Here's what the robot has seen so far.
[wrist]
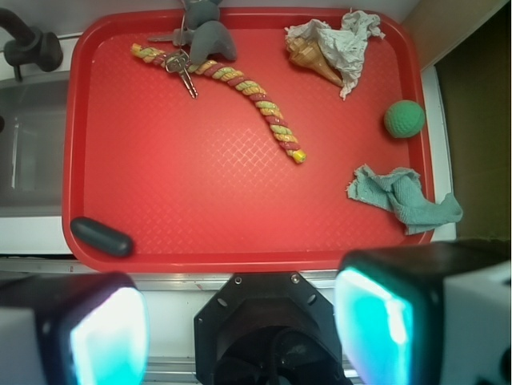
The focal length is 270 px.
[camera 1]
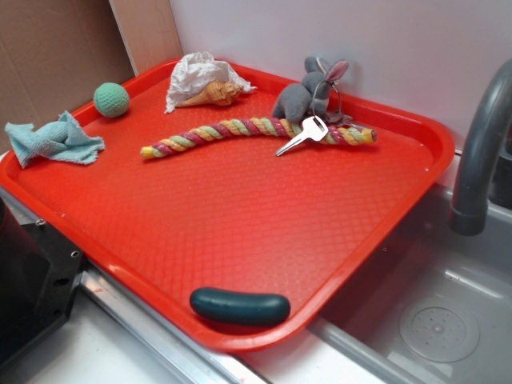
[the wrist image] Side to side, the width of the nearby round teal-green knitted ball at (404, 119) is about 4.2 cm.
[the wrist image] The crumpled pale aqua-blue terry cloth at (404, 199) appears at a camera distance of 27.6 cm.
